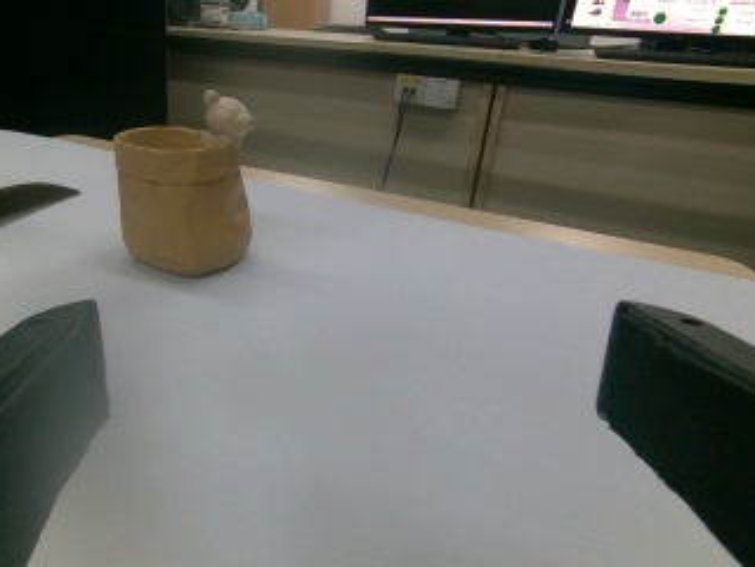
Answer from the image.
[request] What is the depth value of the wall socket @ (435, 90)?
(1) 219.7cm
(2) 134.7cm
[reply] 2
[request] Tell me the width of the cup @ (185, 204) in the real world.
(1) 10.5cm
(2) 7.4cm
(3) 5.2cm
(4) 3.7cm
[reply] 2
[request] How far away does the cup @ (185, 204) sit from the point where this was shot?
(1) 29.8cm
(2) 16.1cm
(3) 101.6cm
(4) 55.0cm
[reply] 1
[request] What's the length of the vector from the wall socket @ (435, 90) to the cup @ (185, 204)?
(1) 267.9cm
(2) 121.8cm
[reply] 2
